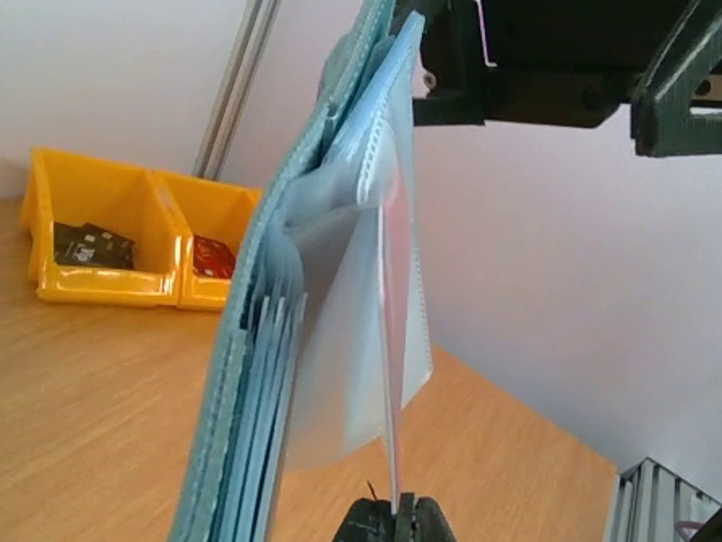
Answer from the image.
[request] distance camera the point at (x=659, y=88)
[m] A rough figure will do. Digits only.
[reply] 0.14
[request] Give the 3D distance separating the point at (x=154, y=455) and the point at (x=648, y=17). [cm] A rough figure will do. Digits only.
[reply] 43
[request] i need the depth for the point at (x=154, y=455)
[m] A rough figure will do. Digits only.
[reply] 0.48
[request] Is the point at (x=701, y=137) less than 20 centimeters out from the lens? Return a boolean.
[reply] True
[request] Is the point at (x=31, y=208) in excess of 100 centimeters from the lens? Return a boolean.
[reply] False
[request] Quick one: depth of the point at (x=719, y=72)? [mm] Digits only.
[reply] 192
